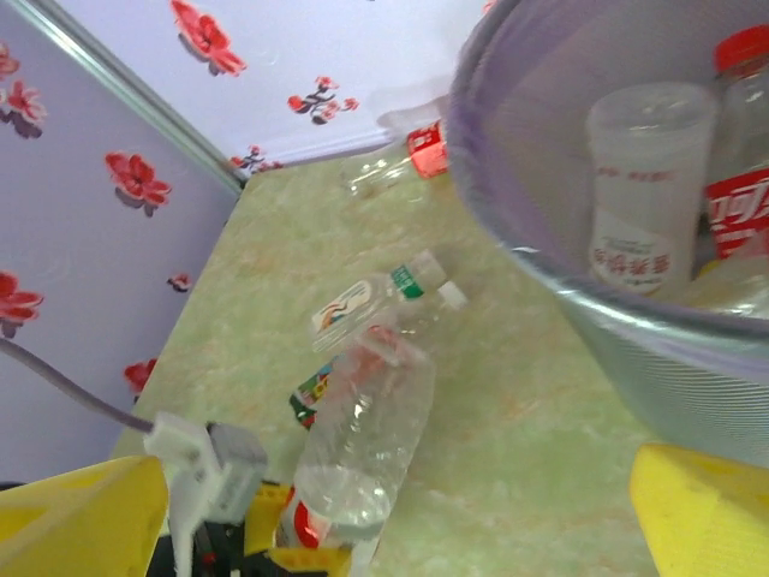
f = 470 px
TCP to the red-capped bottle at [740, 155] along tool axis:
199 millimeters
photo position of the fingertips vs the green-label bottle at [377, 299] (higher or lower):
lower
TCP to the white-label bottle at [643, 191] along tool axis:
205 millimeters
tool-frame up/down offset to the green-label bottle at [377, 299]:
146 millimeters down
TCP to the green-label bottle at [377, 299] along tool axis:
378 millimeters
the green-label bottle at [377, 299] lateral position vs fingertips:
13 millimeters left
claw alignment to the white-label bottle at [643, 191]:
150 millimeters right, 9 millimeters up
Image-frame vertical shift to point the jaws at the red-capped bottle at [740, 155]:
up
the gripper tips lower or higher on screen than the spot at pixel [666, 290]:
lower
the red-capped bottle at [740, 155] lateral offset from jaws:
196 millimeters right
